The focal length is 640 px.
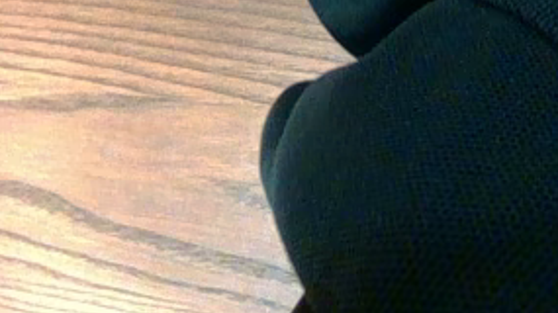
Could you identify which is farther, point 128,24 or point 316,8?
point 128,24

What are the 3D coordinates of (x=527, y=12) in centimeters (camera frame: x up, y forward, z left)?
(2.9, 12.0, -5.0)

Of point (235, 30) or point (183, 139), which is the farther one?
point (183, 139)

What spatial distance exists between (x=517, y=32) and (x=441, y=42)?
0.050 ft

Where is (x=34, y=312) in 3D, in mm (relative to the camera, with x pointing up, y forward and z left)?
(-77, 350, 122)

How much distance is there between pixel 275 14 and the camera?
10.30 inches

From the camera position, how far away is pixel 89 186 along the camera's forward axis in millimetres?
319

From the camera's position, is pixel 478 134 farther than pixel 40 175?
No

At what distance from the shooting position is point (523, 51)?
11.5 cm

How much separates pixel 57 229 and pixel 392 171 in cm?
26.3

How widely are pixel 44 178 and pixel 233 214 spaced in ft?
0.336

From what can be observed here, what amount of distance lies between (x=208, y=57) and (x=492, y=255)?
20.7 cm

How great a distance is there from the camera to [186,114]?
289 mm

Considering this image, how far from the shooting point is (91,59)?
303 millimetres

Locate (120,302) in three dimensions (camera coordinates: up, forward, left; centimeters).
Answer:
(-6.9, 32.6, 7.4)

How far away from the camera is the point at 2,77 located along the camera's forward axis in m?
0.326

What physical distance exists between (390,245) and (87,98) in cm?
24.3

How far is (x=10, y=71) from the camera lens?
0.324 m

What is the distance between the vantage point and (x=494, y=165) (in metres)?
0.097

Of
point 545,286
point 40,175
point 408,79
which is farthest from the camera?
point 40,175

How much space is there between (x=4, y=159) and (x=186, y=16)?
12.7cm

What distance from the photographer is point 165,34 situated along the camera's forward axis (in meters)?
0.284

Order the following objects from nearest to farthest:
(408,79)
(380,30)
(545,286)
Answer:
(545,286) < (408,79) < (380,30)
